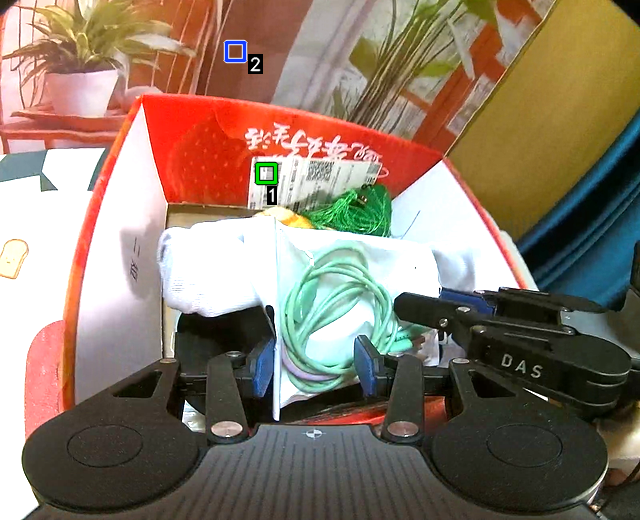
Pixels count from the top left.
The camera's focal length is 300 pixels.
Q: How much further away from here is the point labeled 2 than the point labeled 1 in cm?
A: 9.0 cm
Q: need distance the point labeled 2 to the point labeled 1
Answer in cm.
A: 28.4 cm
